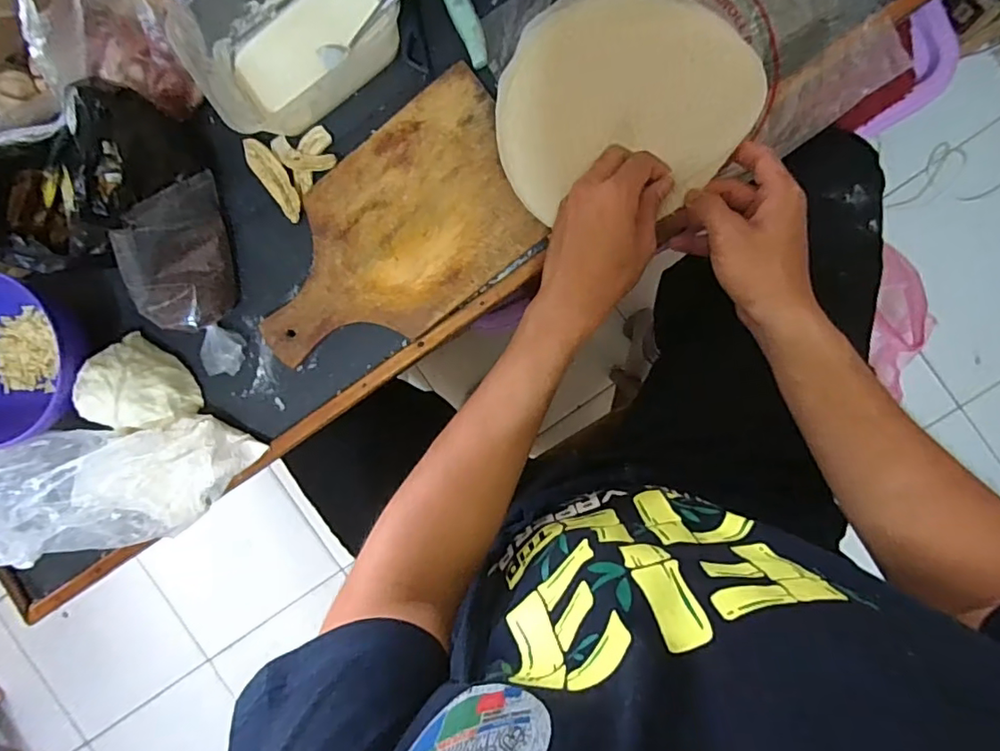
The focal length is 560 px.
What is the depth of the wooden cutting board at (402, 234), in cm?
50.2
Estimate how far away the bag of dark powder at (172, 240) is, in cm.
48.9
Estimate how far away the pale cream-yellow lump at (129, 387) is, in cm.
51.6
